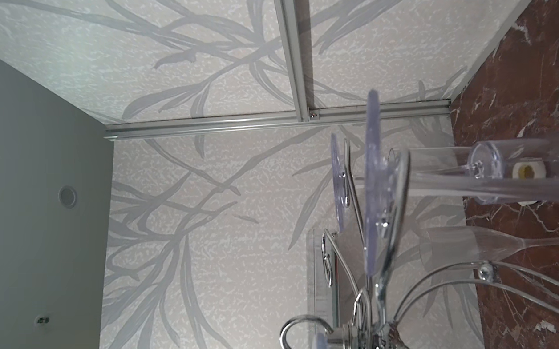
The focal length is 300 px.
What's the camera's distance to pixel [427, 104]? I'd estimate 790mm.
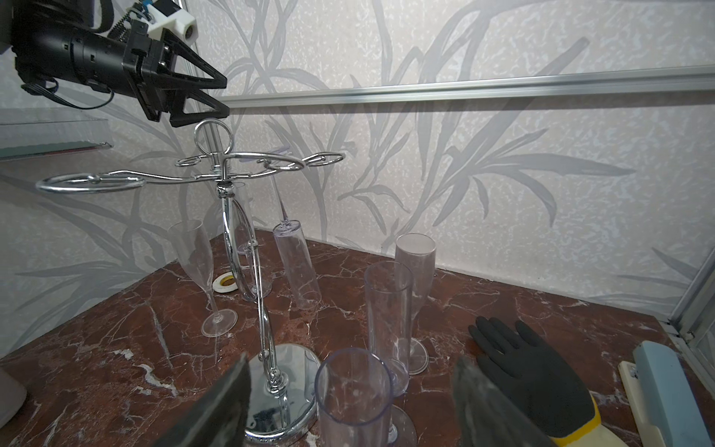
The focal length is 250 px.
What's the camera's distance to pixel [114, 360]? I'd estimate 461mm.
